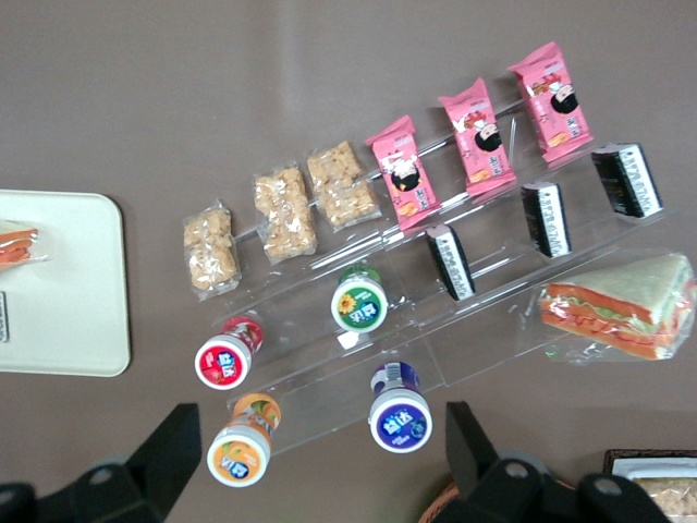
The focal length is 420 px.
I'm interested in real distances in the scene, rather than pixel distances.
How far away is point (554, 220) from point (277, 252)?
0.32 meters

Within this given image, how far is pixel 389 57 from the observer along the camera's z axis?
530 millimetres

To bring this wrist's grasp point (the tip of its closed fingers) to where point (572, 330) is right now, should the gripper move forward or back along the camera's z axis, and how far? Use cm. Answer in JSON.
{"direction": "forward", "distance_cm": 24.0}

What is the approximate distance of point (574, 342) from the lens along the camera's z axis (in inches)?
16.88

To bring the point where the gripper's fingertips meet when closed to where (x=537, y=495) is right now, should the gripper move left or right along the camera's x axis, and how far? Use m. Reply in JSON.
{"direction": "right", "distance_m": 0.049}

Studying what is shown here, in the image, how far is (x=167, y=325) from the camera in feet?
1.99

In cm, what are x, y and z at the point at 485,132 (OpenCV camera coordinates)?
(15.1, -14.8, 47.8)

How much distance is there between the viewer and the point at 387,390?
1.272ft

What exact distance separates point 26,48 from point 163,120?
0.642 ft

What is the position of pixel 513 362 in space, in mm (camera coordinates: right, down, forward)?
(231, 144, 602)

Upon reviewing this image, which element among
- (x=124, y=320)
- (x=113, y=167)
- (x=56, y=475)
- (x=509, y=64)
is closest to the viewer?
(x=509, y=64)

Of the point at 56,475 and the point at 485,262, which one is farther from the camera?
the point at 56,475

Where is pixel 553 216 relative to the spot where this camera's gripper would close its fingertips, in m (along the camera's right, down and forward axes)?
(0.212, -0.100, 0.266)

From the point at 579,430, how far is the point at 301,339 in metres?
0.43

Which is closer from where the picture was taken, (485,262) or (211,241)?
(211,241)

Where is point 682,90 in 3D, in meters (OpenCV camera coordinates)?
(0.415, -0.216, 0.525)

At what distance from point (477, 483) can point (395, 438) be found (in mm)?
299

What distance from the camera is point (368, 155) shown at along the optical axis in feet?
1.81

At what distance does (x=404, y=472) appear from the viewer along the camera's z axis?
640 millimetres

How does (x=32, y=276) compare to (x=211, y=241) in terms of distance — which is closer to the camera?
(x=211, y=241)

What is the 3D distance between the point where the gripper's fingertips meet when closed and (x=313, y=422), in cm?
51.2

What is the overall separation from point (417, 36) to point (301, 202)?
10.03 inches

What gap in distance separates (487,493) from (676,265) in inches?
16.24

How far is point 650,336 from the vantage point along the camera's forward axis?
33.0 centimetres

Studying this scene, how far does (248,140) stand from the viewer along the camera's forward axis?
55.4 cm

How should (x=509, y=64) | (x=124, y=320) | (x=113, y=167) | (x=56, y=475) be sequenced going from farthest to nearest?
(x=56, y=475) > (x=124, y=320) > (x=113, y=167) > (x=509, y=64)

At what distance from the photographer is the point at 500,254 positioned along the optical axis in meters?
0.57
